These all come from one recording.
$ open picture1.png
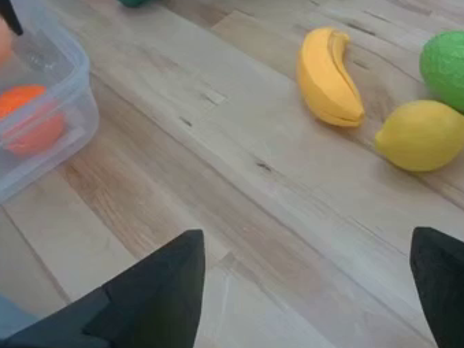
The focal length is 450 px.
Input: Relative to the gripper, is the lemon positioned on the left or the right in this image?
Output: right
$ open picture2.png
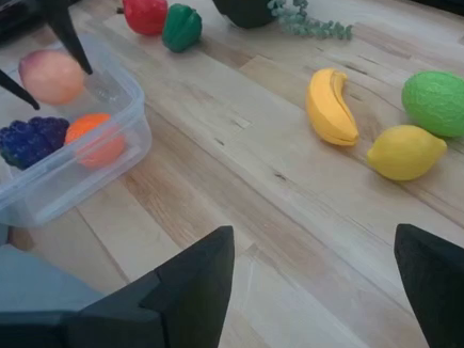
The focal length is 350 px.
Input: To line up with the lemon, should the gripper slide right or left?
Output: right
